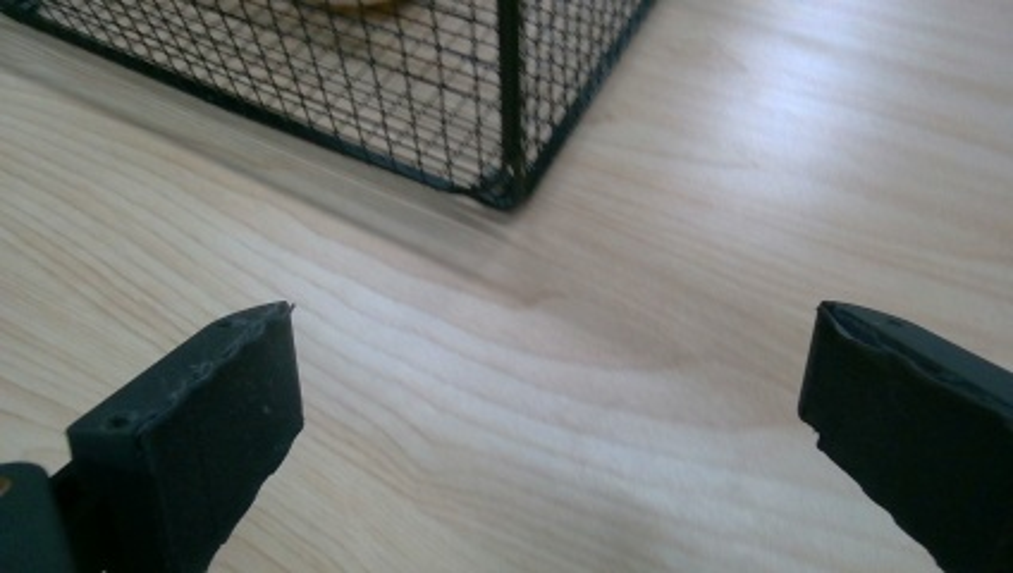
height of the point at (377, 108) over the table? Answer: 0.0 centimetres
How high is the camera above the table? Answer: 16.4 centimetres
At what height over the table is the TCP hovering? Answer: 6.4 centimetres
